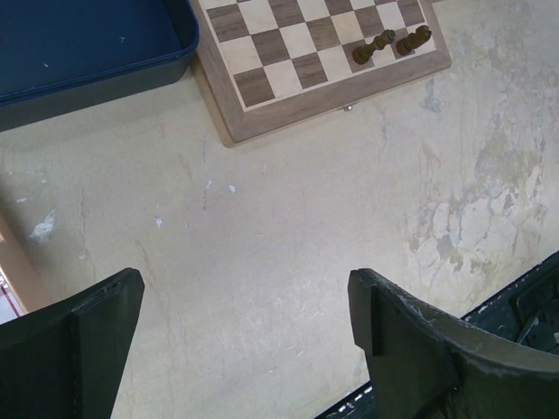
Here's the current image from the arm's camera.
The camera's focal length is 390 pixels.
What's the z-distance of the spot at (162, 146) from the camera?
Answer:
0.328 m.
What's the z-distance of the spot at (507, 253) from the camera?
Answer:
0.497 m.
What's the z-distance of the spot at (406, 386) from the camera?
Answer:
0.096 m.
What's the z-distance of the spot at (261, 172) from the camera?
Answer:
0.365 m.
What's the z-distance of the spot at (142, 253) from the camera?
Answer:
0.315 m.
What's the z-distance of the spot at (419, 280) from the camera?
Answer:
0.434 m.
